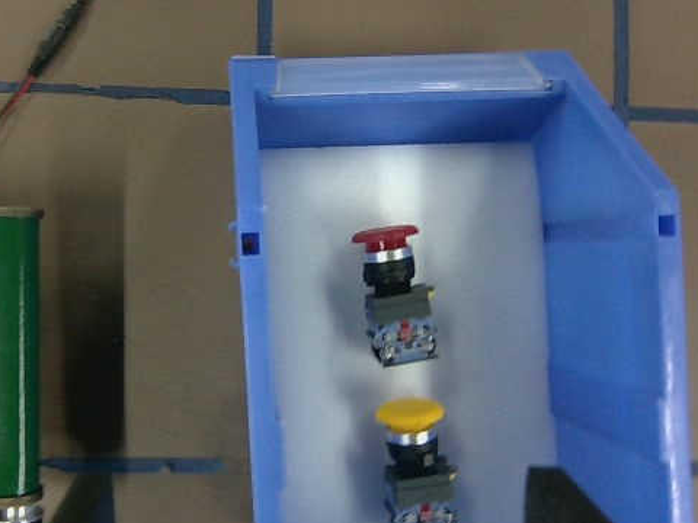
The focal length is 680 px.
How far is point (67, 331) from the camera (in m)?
0.432
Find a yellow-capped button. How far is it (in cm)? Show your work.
Location: (410, 416)
Edge pixels: (375, 415), (444, 415)
Apparent size = 444 - 375 = 69 px
True size ~ 3.8 cm
Depth = focal length * true size / apparent size = 680 * 3.8 / 69 = 37.4 cm
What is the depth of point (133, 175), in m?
0.436
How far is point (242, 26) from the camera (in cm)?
44.0
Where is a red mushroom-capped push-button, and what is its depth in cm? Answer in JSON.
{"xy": [377, 238], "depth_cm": 38.0}
